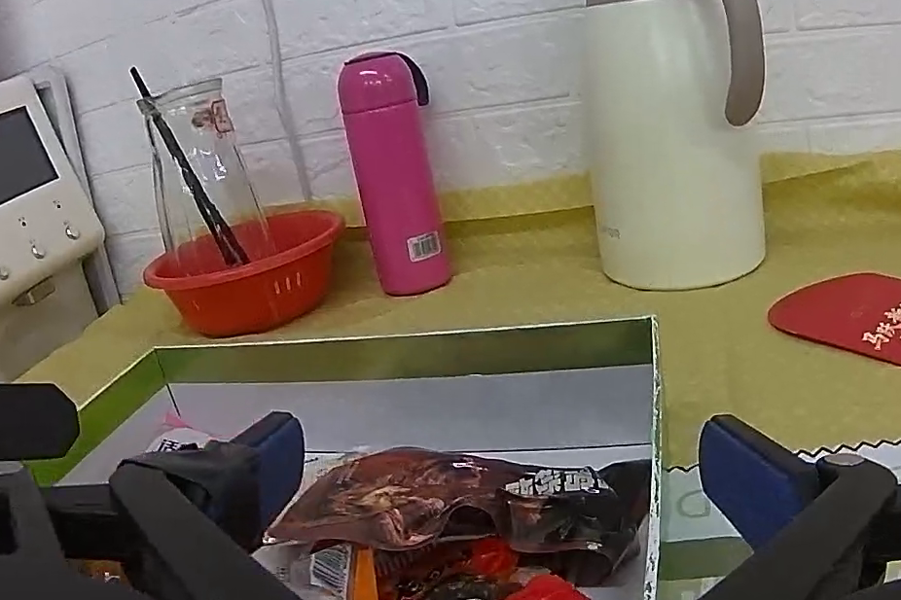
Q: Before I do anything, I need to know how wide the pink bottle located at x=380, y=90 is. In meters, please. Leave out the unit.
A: 0.060
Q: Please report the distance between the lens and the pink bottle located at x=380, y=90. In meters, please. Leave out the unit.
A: 0.554
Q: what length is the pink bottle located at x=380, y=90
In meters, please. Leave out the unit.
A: 0.197
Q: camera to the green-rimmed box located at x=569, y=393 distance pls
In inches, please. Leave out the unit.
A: 12.8
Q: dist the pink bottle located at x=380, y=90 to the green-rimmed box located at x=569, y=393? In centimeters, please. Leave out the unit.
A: 32.1
